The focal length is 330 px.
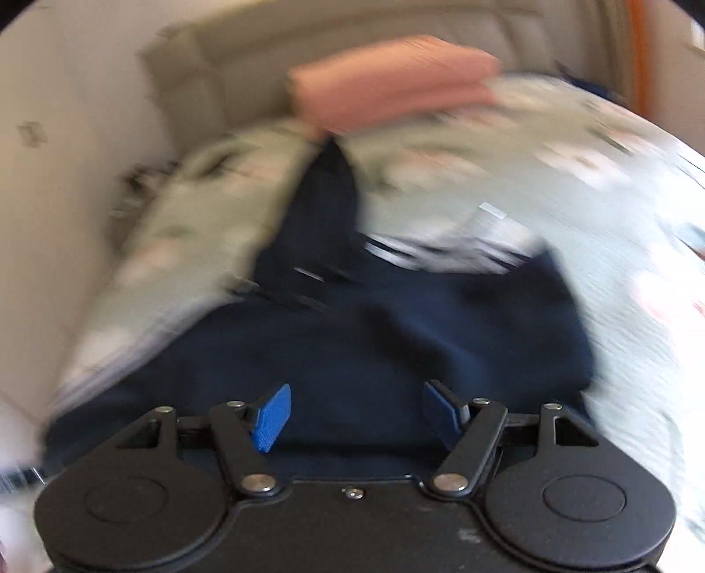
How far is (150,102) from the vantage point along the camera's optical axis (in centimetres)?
118.2

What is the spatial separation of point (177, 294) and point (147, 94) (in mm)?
1441

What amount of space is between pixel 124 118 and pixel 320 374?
1.830 m

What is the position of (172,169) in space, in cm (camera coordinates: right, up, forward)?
(-97.0, 72.2, 142.1)

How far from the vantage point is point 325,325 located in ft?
1.195

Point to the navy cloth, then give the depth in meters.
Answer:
[353,335], 0.346 meters

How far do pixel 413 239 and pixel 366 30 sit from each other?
119.0 cm

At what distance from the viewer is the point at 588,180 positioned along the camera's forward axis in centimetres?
47.2

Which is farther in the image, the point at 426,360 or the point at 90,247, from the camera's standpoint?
the point at 90,247

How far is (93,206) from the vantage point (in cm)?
122.2

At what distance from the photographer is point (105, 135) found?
122.9 centimetres

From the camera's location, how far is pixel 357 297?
38.1 cm

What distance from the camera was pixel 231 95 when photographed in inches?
43.86

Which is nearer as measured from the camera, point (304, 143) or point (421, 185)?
point (421, 185)

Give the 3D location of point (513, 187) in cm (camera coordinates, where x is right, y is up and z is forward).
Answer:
(26.9, 20.9, 49.8)

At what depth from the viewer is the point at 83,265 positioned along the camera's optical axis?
3.720 ft

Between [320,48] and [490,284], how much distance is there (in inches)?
50.63

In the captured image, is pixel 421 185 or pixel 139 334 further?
pixel 421 185
